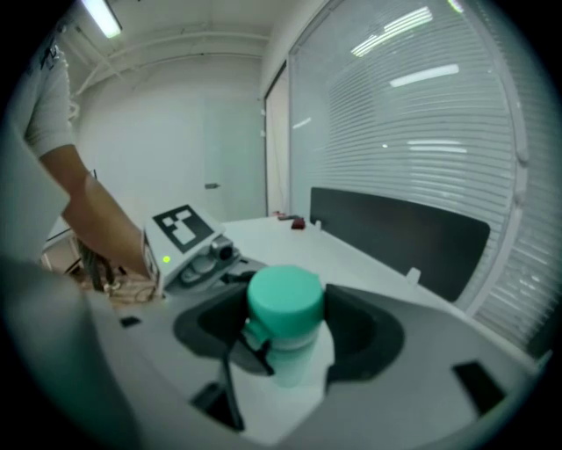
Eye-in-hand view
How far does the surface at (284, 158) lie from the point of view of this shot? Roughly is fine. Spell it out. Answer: Two hundred seven centimetres.
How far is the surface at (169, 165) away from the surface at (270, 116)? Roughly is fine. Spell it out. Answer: One hundred seventy centimetres.
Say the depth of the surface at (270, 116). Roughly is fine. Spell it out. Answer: One hundred seventy-two centimetres.
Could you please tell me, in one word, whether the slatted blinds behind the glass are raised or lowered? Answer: Lowered
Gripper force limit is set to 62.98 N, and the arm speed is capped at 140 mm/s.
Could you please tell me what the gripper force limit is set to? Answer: The gripper force limit is set to 62.98 N.
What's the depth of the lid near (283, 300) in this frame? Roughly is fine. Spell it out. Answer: Eight centimetres.
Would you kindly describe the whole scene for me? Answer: A wide-angle view shows a teal-capped container between the dark jaws of a gripper, above a white table. To the left are a person's arm and a device bearing a black-and-white square marker. Behind them are a pale wall, a dark grey panel along the table edge and a large glass partition with blinds.
